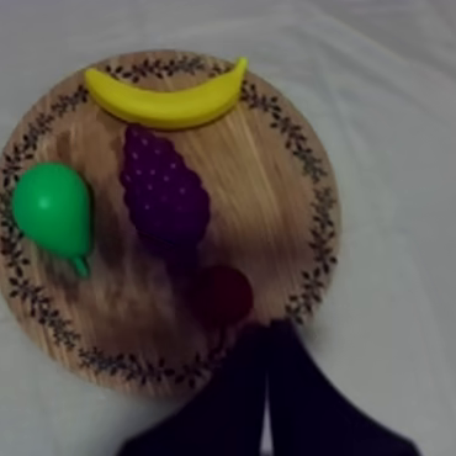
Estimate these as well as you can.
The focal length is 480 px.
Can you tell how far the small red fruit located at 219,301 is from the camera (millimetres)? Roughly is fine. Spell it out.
three hundred forty-five millimetres

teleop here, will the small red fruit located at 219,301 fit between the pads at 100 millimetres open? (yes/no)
yes

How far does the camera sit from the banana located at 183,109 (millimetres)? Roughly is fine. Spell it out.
three hundred eighty-three millimetres

